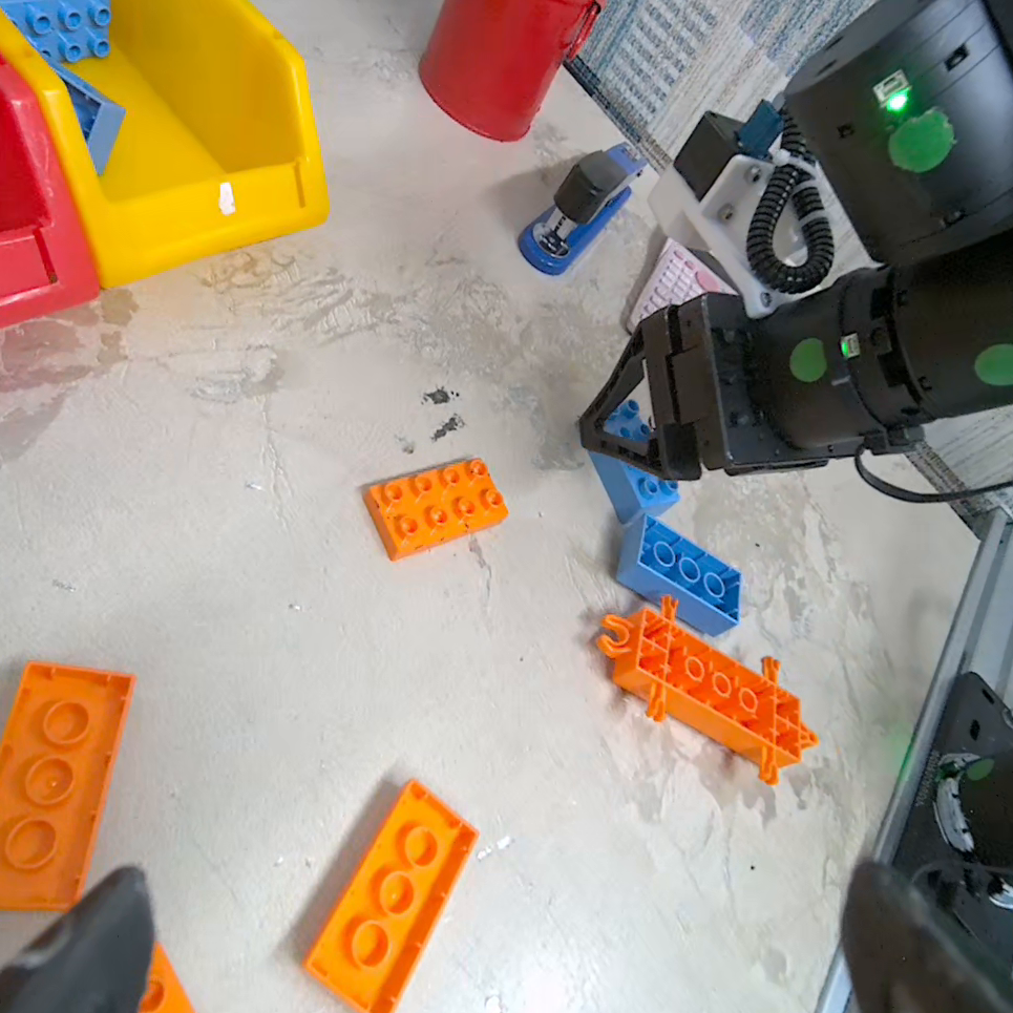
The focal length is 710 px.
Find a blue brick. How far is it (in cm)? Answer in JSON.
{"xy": [665, 567], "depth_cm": 35.6}
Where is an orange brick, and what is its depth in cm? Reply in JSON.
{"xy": [693, 684], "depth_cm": 33.2}
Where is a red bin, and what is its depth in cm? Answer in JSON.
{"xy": [518, 16], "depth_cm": 45.0}
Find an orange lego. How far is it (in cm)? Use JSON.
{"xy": [27, 850], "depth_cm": 20.4}
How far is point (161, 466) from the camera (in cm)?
28.6
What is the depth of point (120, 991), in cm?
8.3
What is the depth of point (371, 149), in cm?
44.6
